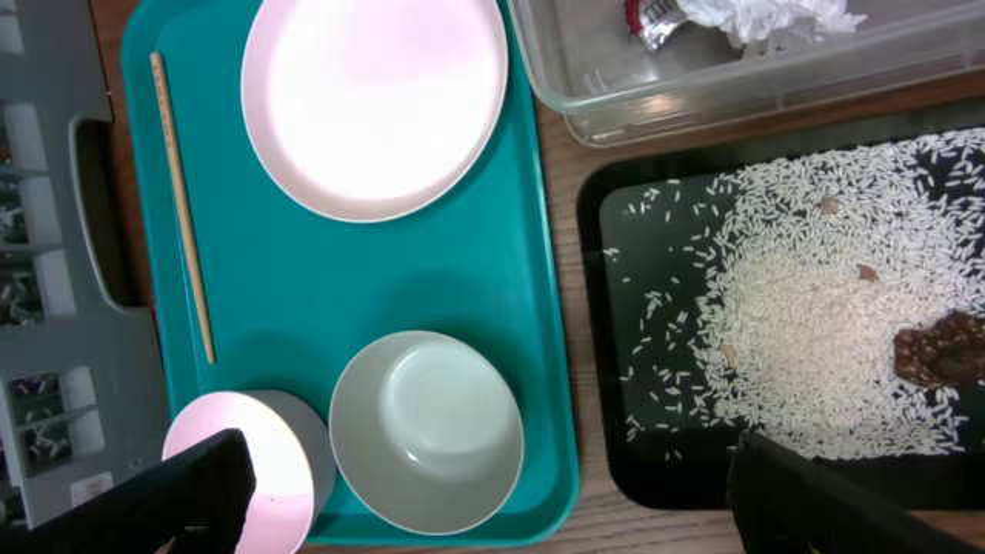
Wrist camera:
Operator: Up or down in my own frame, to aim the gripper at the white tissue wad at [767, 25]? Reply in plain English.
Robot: It's up in the gripper's frame.
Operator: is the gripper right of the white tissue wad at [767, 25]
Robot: No.
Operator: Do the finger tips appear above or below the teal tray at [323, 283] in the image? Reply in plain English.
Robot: The finger tips appear below the teal tray at [323, 283] in the image.
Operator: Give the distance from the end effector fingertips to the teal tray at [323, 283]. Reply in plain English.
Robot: Distance is 28.6cm.
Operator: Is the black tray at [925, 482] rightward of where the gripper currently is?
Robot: Yes.
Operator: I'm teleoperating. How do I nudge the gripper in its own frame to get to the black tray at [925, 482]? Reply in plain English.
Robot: Move the gripper 23.1cm right, 13.8cm down and 12.3cm forward.
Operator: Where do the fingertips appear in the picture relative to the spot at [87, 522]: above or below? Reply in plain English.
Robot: The fingertips appear above the spot at [87, 522] in the picture.
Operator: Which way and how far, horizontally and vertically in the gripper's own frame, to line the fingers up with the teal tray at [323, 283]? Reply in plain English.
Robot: In the gripper's own frame, pointing the fingers straight at the teal tray at [323, 283] calls for a shift of 11.8cm left and 8.2cm down.
